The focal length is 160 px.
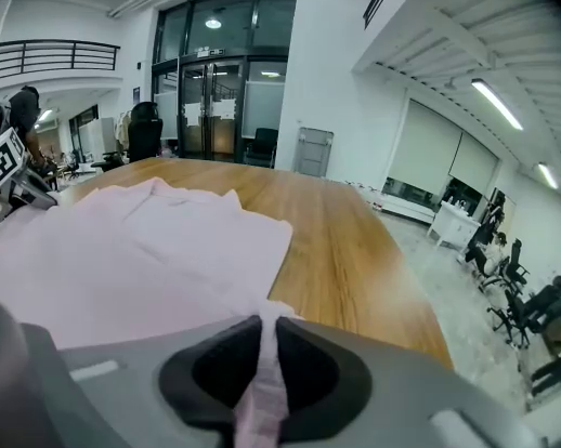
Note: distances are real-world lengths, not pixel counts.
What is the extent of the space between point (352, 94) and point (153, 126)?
324.2 cm

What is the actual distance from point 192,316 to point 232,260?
0.08m

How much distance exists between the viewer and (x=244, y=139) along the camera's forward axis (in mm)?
3542

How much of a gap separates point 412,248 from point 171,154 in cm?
566.3

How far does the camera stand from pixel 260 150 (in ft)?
10.93

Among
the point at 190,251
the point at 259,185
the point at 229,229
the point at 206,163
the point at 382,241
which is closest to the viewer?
the point at 190,251

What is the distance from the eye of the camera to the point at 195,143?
11.937 ft

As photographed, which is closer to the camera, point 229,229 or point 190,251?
point 190,251

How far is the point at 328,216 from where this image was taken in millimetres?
333

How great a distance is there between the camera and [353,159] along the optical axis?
3118 millimetres

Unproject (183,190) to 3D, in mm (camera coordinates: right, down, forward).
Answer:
(-208, -74, 317)

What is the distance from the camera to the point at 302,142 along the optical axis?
3.05 meters

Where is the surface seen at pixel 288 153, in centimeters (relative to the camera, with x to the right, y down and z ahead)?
(17.6, -146.2, 324.8)

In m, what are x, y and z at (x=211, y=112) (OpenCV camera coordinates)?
(-1.547, -2.638, 3.232)

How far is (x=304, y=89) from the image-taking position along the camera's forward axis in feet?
8.62

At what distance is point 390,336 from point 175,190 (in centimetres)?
43.1

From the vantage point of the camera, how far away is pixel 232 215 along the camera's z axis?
0.25 m

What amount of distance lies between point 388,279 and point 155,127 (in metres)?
1.84

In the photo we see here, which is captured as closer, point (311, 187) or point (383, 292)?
point (383, 292)

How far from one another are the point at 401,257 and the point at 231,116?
413.5 centimetres

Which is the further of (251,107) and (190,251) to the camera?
(251,107)

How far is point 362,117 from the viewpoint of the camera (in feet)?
8.89

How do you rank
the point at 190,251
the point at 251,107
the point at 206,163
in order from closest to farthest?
1. the point at 190,251
2. the point at 206,163
3. the point at 251,107
